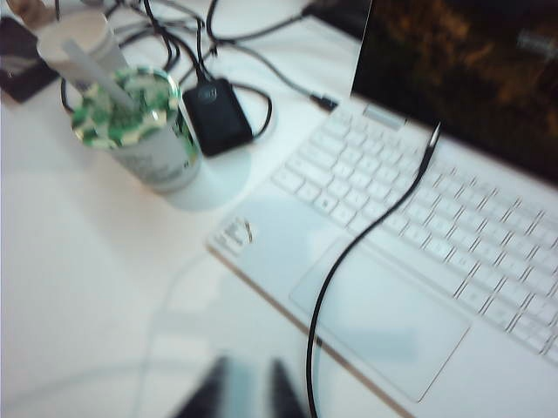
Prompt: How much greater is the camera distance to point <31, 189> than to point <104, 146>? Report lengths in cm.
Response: 12.1 cm

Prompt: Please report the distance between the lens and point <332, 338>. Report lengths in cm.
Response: 29.0 cm

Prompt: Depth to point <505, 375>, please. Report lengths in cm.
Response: 25.9 cm

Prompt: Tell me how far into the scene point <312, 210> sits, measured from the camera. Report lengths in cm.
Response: 34.8 cm

